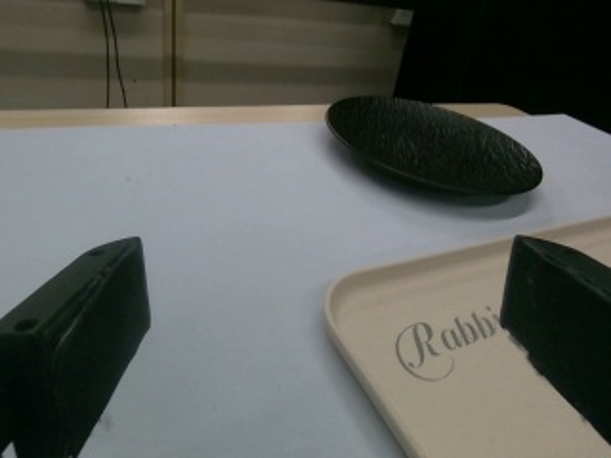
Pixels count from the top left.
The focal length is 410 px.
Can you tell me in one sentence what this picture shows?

Two dark gripper fingers frame a pale table that holds a textured black dish and a beige tray with lettering on it.

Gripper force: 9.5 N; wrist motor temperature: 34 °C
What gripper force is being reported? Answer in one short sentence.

The gripper force is 9.5 N.

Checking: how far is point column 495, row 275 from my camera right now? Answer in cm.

approx. 27.1 cm

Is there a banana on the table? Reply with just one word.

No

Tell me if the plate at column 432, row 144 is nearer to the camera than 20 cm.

nope

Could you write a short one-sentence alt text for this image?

A black dish and a beige tray sit on a pale tabletop, seen between a gripper's two dark fingers.

